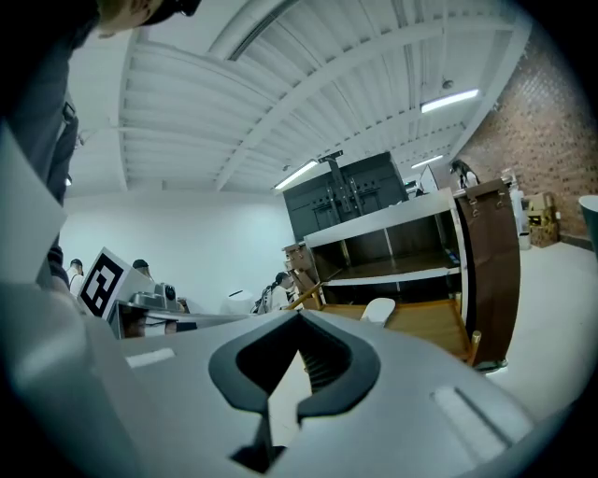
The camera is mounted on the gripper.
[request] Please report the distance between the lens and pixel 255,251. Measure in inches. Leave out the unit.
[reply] 121.8
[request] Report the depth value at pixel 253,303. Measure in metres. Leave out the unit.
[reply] 2.114
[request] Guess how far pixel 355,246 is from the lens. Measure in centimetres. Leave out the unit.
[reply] 109.4
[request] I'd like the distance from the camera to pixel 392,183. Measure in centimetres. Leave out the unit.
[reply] 111.4
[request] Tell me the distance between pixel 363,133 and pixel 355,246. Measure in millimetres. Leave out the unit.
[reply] 2769
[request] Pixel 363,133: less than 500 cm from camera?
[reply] Yes
